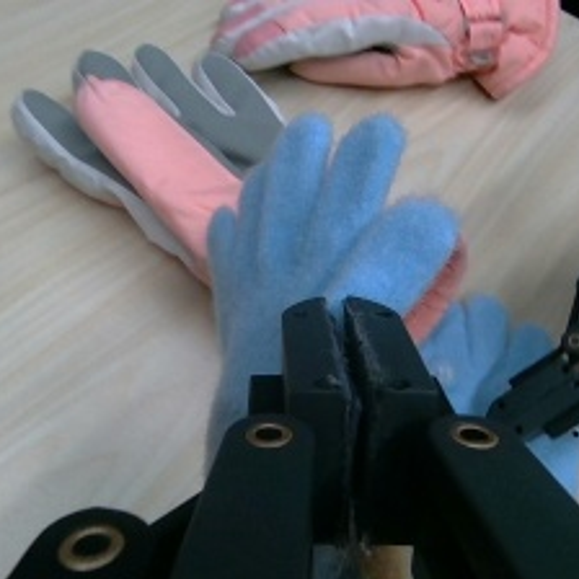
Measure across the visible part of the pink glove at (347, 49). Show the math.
Actual size ≈ 20.1 cm
Edges: (213, 49), (551, 49)
Apparent size = 551 − 213 = 338 px
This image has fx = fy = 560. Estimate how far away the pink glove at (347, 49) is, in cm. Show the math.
Depth = focal length × actual size / apparent size = 560 × 20.1 / 338 = 33.3 cm
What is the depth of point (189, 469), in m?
0.211
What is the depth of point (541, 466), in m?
0.065
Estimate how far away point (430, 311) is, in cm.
24.2
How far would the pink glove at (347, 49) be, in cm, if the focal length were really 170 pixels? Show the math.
Depth = focal length × actual size / apparent size = 170 × 20.1 / 338 = 10.1 cm
